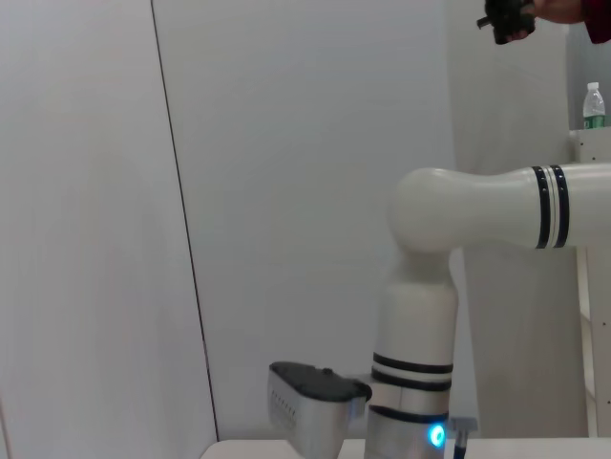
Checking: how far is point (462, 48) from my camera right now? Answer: 185.7 cm.
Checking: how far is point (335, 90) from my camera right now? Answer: 81.2 cm.
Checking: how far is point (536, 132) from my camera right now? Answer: 188.4 cm.
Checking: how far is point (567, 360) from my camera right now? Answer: 182.9 cm.
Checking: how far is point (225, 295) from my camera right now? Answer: 87.1 cm.
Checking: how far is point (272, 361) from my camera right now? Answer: 87.4 cm.
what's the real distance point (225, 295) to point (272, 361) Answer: 12.1 cm.
